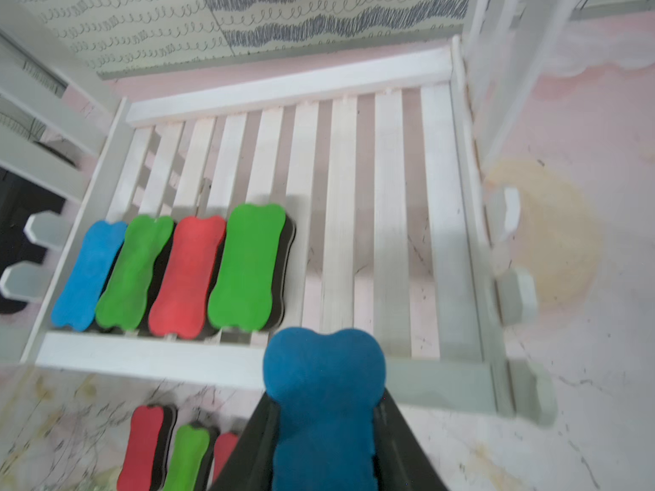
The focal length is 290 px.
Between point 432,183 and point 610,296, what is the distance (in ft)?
0.686

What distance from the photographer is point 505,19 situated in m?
0.127

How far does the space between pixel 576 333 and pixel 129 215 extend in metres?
0.385

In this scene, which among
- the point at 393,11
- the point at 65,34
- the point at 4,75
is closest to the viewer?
the point at 4,75

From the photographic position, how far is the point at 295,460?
8.1 centimetres

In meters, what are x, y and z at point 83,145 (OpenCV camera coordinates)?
(-0.195, -0.075, 0.221)

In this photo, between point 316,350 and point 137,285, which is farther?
point 137,285

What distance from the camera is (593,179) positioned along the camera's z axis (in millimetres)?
286

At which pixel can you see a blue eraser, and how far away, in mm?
(324,378), 84 mm

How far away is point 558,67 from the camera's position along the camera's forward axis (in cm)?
33.3

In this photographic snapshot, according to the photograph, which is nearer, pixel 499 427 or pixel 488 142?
pixel 488 142

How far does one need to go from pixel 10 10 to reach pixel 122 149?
0.317ft

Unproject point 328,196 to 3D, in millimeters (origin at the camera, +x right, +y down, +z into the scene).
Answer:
(1, -31, 189)

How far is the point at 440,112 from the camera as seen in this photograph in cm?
19.1

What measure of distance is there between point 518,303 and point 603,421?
8.17 inches

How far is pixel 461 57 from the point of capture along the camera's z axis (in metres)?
0.182

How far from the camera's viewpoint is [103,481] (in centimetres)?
29.4

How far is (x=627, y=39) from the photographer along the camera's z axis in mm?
325
